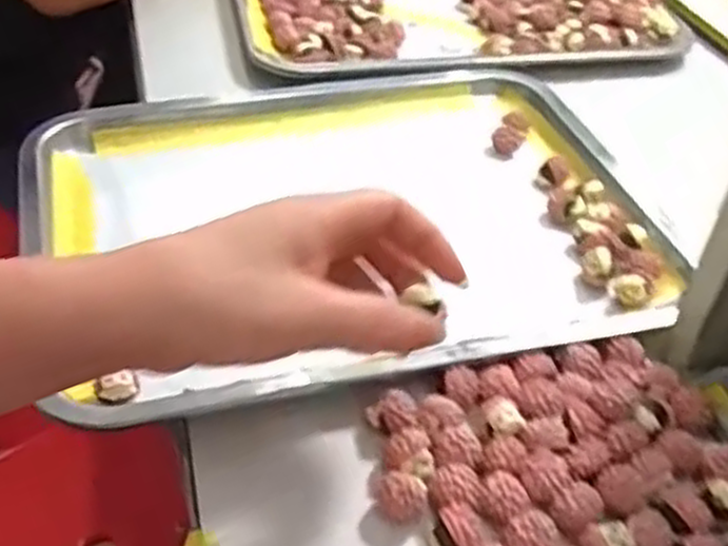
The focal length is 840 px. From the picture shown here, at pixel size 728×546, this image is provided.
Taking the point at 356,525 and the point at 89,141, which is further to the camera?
the point at 89,141

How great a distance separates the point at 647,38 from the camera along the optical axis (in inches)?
26.89

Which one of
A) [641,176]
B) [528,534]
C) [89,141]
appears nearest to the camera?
[528,534]

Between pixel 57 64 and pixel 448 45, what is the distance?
596mm

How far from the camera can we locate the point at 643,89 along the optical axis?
65.8 cm

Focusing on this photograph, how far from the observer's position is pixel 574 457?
36.4cm

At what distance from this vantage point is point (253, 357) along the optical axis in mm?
308

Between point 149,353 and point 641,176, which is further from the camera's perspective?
point 641,176

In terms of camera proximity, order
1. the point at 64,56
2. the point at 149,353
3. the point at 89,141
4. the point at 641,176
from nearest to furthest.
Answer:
the point at 149,353 < the point at 89,141 < the point at 641,176 < the point at 64,56

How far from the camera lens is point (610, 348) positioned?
0.41m

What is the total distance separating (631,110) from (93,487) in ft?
1.70

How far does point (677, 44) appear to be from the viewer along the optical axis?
685 millimetres

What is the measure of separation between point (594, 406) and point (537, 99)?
0.927 ft

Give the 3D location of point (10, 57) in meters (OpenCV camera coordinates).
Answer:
(-0.446, -0.271, 1.050)

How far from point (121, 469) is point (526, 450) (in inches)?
16.84

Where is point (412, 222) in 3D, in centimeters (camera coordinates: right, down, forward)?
(2.0, -2.0, 34.6)

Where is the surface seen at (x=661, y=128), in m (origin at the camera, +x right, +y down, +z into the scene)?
(0.222, -0.108, 0.640)

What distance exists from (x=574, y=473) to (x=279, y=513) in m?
0.12

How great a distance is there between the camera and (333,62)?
623 mm

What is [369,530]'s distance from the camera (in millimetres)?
347

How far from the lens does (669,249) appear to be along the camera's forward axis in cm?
49.2

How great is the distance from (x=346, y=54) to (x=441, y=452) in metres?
0.36

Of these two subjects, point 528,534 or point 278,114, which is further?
point 278,114
